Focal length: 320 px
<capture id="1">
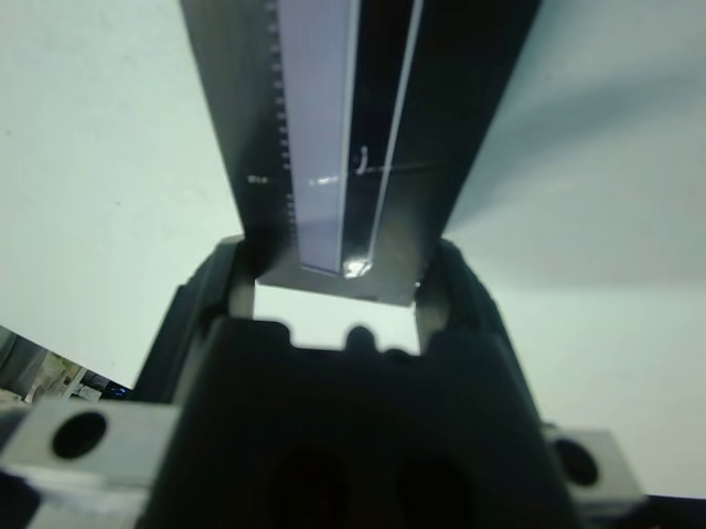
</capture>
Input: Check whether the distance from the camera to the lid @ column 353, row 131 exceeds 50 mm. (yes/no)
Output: Yes
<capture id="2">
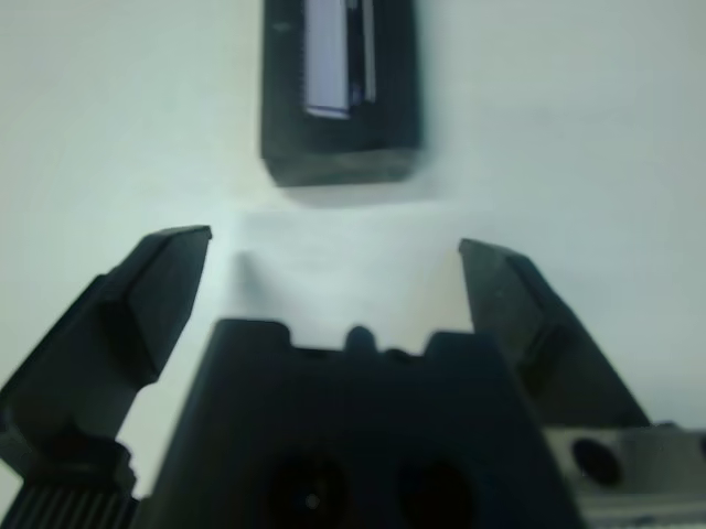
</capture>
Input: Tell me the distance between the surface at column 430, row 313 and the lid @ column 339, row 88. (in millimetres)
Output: Approximately 91 mm
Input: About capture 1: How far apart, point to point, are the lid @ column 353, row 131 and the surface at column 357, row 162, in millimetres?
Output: Approximately 7 mm
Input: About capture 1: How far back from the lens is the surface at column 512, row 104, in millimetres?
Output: Approximately 88 mm
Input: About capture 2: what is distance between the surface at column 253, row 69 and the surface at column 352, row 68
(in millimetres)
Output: Approximately 58 mm
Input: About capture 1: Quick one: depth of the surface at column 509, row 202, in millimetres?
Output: Approximately 111 mm
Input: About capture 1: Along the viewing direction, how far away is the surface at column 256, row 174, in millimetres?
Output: Approximately 81 mm
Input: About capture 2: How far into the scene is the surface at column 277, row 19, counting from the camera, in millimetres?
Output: Approximately 128 mm
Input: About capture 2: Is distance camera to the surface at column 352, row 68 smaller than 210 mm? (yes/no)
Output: Yes
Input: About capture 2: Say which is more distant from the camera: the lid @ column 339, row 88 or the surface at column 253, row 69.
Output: The surface at column 253, row 69
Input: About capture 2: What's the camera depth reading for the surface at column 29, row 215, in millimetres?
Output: Approximately 153 mm
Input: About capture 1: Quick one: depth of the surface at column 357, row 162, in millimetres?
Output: Approximately 74 mm
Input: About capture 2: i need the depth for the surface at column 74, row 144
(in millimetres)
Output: Approximately 157 mm
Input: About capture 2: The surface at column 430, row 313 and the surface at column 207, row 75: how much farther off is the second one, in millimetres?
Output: Approximately 32 mm
